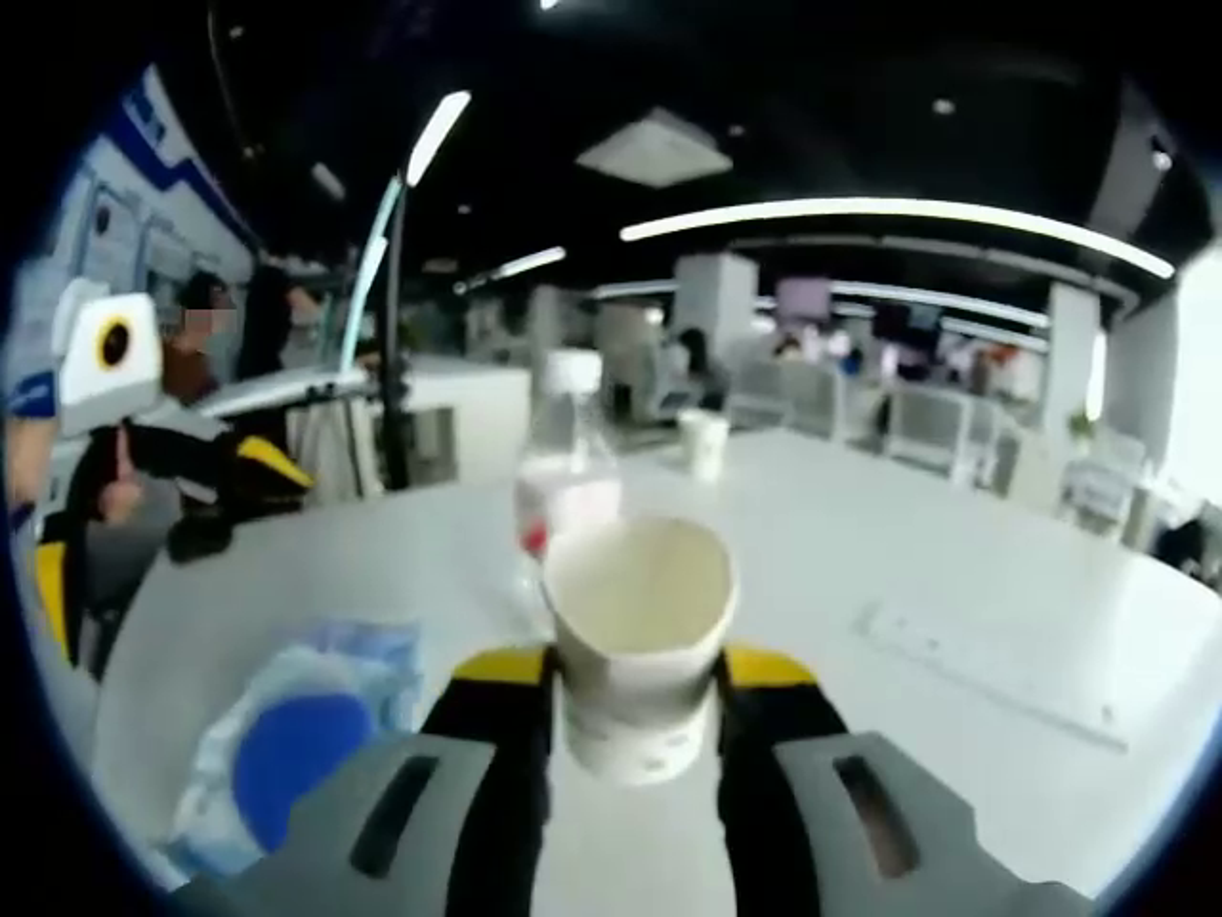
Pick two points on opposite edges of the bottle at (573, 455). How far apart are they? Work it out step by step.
Physical size ≈ 4.8 cm
Opposite edges: (524, 455), (613, 455)
Size in the image = 613 - 524 = 89 px
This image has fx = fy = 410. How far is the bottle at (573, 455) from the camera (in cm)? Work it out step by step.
Depth = focal length · physical size / size in the image = 410 · 4.8 / 89 = 22.1 cm
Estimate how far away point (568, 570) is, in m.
0.108
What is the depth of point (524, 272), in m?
5.044
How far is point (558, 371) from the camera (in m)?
0.198
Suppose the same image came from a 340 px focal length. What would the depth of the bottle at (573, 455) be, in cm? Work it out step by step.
Depth = focal length · physical size / size in the image = 340 · 4.8 / 89 = 18.3 cm
